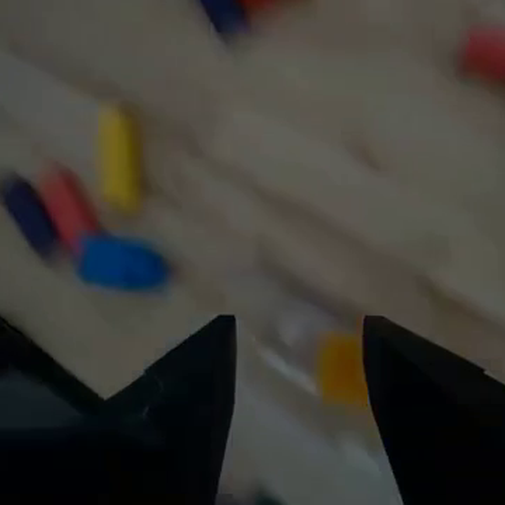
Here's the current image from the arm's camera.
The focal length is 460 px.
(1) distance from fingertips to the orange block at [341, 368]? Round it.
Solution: 17 centimetres.
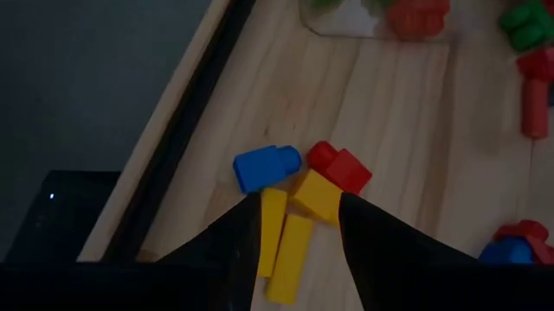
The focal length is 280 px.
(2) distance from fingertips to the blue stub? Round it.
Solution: 14 centimetres.
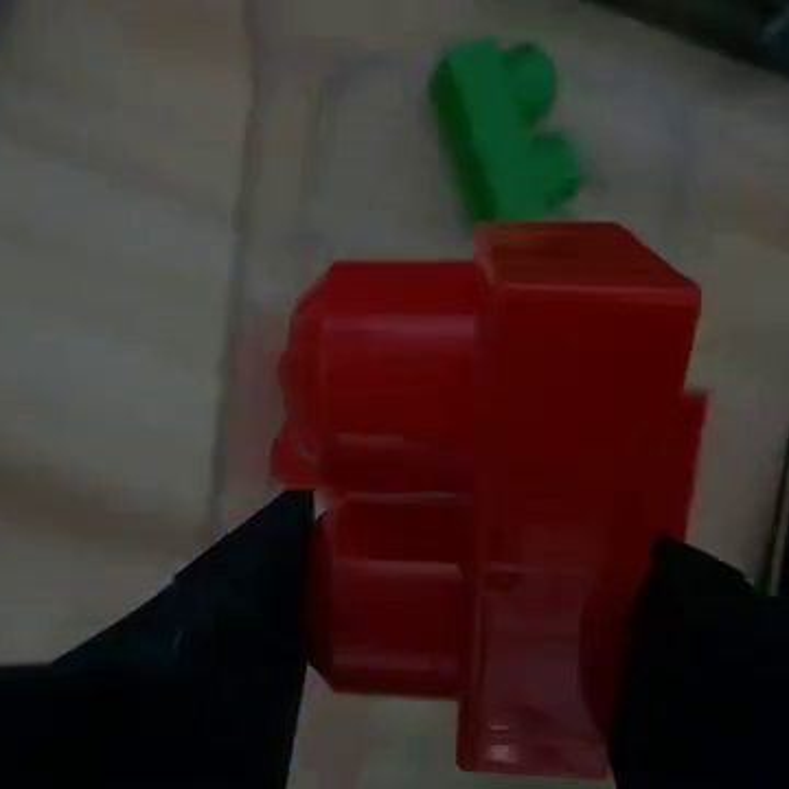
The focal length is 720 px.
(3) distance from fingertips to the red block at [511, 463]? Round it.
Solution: 3 centimetres.
